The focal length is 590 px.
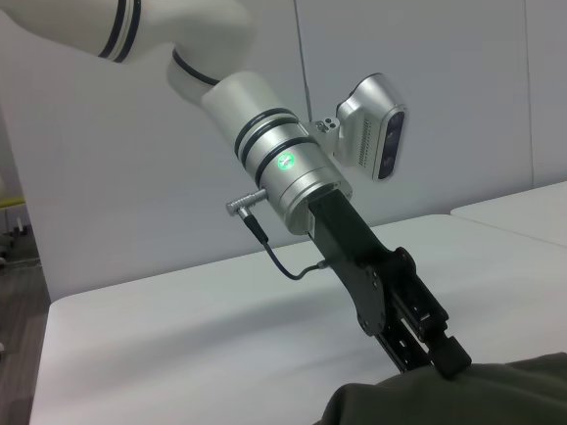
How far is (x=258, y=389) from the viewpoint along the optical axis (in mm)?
484

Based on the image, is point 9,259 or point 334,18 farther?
point 9,259

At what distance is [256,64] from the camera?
2.719ft

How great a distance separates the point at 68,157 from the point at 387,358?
1.612 feet

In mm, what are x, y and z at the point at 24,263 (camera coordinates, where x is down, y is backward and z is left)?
(340, -3999, 1704)

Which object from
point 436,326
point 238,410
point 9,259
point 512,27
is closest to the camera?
point 436,326

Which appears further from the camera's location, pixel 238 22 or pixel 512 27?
pixel 512 27

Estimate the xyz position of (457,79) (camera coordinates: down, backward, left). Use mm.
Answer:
(-210, -937, -276)

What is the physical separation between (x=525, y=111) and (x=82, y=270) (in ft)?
2.425

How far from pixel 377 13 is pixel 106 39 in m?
0.529

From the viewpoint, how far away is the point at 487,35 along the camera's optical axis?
0.938 meters

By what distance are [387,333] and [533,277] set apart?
28.2 cm

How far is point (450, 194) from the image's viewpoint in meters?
0.975

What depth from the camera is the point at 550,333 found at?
19.72 inches

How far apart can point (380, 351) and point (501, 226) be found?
39.2 cm

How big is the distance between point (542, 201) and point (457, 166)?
5.46 inches

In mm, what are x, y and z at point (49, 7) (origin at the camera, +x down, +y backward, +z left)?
(-141, -418, 161)

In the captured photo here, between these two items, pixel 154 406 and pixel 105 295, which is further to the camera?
pixel 105 295

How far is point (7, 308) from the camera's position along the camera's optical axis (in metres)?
3.146

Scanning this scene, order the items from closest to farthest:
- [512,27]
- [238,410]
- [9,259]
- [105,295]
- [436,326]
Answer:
1. [436,326]
2. [238,410]
3. [105,295]
4. [512,27]
5. [9,259]

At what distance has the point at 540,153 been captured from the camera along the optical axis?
1017mm

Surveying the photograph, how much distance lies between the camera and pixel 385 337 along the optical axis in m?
0.423

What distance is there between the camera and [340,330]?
0.569 meters
